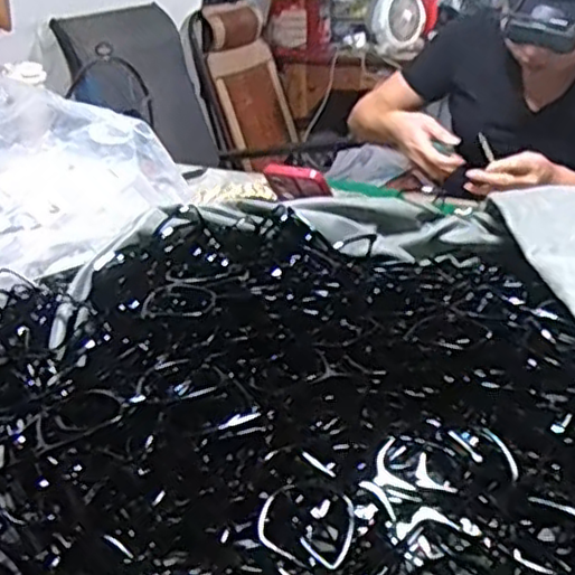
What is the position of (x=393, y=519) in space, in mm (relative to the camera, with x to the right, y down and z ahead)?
(71, 158, 536)

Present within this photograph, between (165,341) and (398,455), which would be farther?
(165,341)

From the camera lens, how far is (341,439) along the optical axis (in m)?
0.559

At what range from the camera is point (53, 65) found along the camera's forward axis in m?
2.134

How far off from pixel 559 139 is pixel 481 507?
1.022m

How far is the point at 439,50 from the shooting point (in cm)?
150.1

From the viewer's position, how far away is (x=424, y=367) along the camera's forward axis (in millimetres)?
629

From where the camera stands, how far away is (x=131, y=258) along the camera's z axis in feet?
2.438

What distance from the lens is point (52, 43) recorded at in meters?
2.085

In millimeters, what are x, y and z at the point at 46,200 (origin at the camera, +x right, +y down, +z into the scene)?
(-264, -95, 812)

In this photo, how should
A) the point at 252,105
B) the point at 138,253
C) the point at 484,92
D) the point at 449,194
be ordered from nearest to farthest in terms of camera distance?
1. the point at 138,253
2. the point at 449,194
3. the point at 484,92
4. the point at 252,105

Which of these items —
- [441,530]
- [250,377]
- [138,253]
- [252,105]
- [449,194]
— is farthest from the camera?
[252,105]

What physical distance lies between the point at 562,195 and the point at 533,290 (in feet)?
0.583

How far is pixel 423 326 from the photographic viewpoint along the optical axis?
2.151ft

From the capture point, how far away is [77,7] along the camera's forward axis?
2277mm

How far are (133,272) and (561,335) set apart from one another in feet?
1.254

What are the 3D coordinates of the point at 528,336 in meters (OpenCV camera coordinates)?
(0.195, 0.039, 0.648)

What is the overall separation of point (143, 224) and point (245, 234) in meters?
0.124

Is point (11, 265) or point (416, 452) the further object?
point (11, 265)

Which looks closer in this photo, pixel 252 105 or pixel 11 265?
pixel 11 265

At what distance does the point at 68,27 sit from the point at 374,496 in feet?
6.059

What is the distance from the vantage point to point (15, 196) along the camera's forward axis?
0.793 metres

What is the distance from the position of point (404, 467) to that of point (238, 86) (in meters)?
2.454
